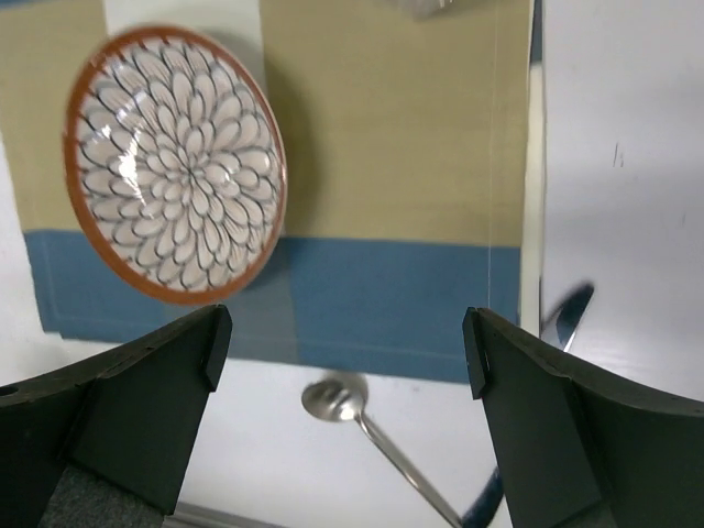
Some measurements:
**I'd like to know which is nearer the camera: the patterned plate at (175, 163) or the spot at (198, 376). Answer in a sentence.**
Of the spot at (198, 376) and the patterned plate at (175, 163), the one nearer the lens is the spot at (198, 376).

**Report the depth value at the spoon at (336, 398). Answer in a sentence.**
In camera coordinates, the spoon at (336, 398) has a depth of 34.7 cm.

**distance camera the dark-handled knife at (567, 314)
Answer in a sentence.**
Seen from the camera, the dark-handled knife at (567, 314) lies at a depth of 28.6 cm.

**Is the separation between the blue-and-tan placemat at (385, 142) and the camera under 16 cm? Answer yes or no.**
no

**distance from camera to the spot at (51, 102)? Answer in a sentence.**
The camera sees the spot at (51, 102) at a depth of 38.2 cm.

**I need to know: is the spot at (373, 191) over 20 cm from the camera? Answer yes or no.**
yes

